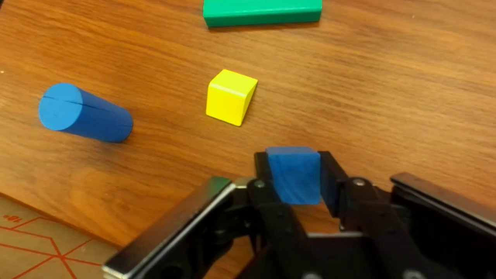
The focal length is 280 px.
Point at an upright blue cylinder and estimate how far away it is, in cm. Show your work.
Pixel: (87, 114)
Opposite edges: (81, 136), (90, 94)
Apparent size = √((90 - 81)² + (136 - 94)²) = 43 px
Actual size ≈ 2.8 cm
Depth = focal length × actual size / apparent size = 280 × 2.8 / 43 = 18.2 cm
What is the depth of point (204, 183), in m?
0.124
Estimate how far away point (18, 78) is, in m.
0.252
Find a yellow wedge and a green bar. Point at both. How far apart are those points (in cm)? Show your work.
Yellow wedge: pixel (229, 98), depth ≈ 20.4 cm
Green bar: pixel (263, 14), depth ≈ 21.4 cm
Difference in the image plane ≈ 7.0 cm
Depth difference = 21.4 - 20.4 = 1.0 cm
Total distance = √(difference in the image plane² + depth difference²) = √(7.0² + 1.0²) = 7.1 cm
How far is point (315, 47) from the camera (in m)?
0.219
